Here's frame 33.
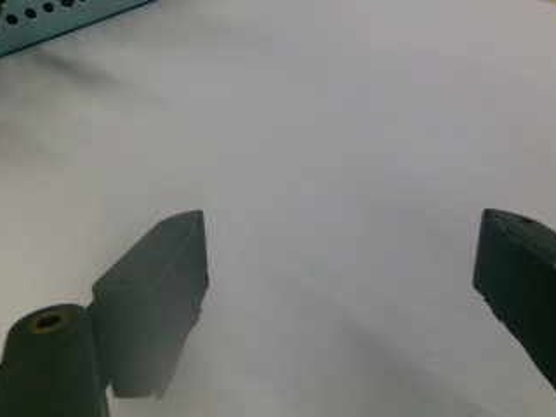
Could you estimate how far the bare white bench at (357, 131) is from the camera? 226mm.
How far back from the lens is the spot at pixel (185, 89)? 275mm.
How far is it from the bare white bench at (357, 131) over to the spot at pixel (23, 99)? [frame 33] 243mm.
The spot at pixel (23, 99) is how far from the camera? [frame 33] 288mm.
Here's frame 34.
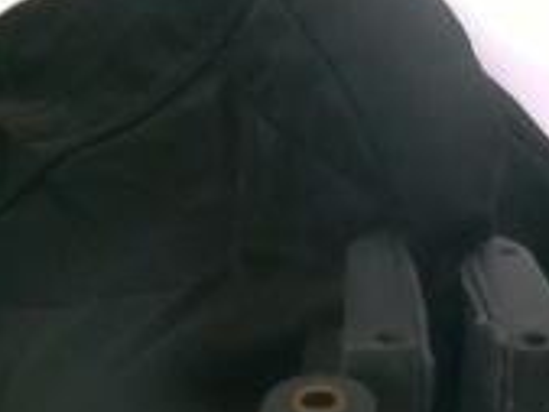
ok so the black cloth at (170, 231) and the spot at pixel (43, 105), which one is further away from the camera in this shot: The spot at pixel (43, 105).
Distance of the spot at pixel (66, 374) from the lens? 156mm.
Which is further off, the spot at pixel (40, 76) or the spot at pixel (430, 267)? The spot at pixel (40, 76).
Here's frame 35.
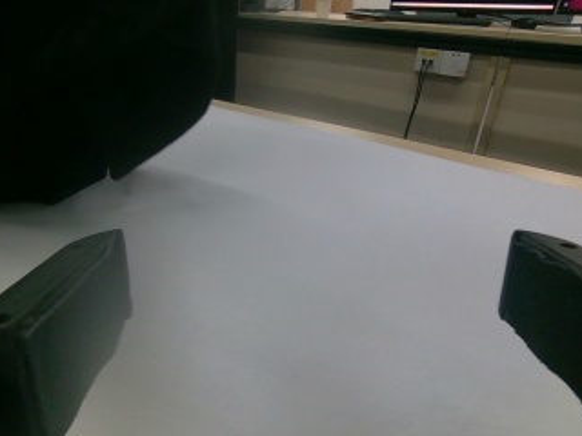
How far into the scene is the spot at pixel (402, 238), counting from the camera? 284mm.
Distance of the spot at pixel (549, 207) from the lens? 337mm.
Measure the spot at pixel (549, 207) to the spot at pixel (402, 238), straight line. 150mm.
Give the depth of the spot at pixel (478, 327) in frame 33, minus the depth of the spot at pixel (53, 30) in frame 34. -69mm.
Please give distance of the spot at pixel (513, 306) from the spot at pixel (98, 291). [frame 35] 86mm.
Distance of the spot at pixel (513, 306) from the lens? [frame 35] 86mm.
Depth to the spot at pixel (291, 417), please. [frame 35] 162mm.
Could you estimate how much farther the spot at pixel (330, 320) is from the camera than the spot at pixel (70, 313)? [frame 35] 145mm.
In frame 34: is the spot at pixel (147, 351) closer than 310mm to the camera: Yes.
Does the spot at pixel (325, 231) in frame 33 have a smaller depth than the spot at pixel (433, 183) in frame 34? No.
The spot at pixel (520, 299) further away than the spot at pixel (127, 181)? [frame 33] No.
